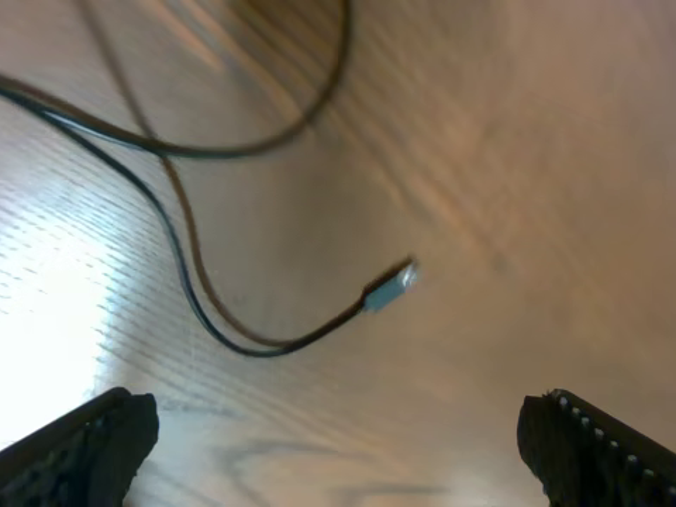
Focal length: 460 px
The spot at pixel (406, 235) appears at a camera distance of 30.6cm.
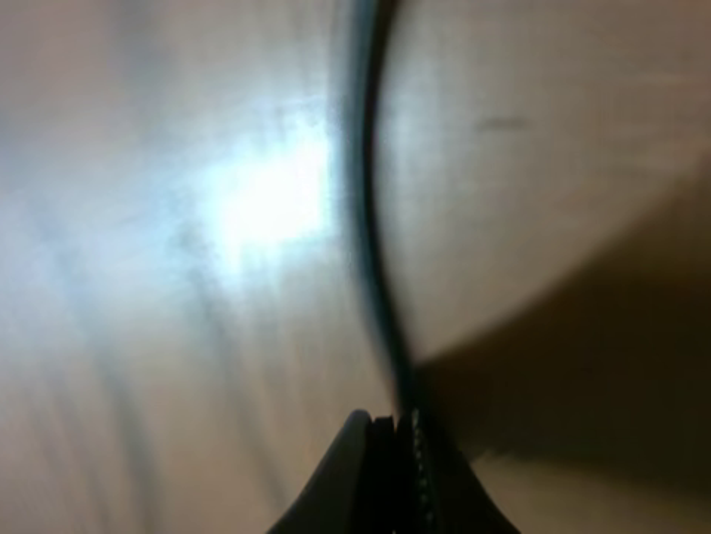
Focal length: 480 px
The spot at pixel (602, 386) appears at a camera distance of 8.2cm.
